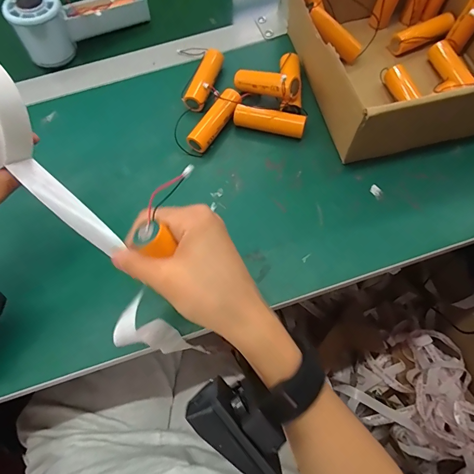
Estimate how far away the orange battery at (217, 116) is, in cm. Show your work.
Endpoints: (236, 91), (192, 149)
True size ≈ 7.5 cm
Apparent size = √((236 - 192)² + (149 - 91)²) = 73 px
Focal length ≈ 340 px
Distance from the camera = focal length × true size / apparent size = 340 × 7.5 / 73 = 34.9 cm
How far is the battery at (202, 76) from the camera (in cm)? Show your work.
Endpoints: (217, 49), (189, 109)
True size ≈ 7.1 cm
Apparent size = √((217 - 189)² + (109 - 49)²) = 66 px
Distance from the camera = focal length × true size / apparent size = 340 × 7.1 / 66 = 36.6 cm
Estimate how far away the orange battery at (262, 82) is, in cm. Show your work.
Endpoints: (233, 77), (285, 86)
True size ≈ 5.4 cm
Apparent size = √((285 - 233)² + (86 - 77)²) = 53 px
Distance from the camera = focal length × true size / apparent size = 340 × 5.4 / 53 = 34.6 cm
